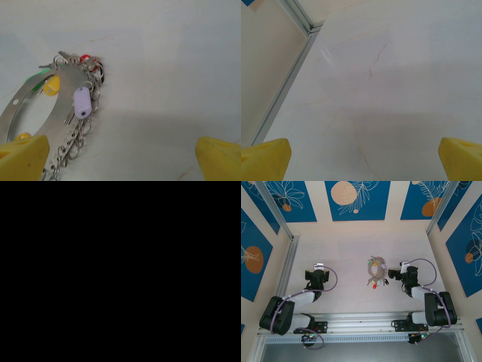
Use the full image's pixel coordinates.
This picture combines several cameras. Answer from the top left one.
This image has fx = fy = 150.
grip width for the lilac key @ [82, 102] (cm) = 2.2
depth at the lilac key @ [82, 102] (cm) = 18.8
